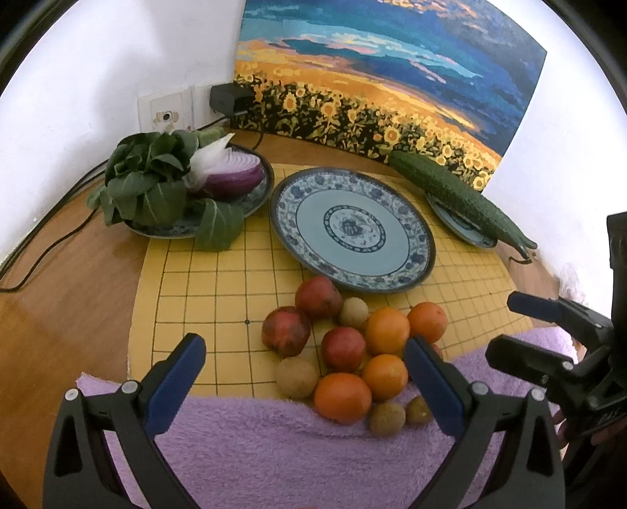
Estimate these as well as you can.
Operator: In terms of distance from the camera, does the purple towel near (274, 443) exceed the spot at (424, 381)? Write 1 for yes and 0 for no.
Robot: 1
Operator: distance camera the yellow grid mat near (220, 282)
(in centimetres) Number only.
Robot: 18.2
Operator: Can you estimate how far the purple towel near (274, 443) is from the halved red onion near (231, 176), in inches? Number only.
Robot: 7.8
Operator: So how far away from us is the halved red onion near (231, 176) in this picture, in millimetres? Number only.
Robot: 184
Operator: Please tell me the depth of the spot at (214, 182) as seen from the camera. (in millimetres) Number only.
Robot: 181
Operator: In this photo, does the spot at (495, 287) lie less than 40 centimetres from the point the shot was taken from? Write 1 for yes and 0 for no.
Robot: 1
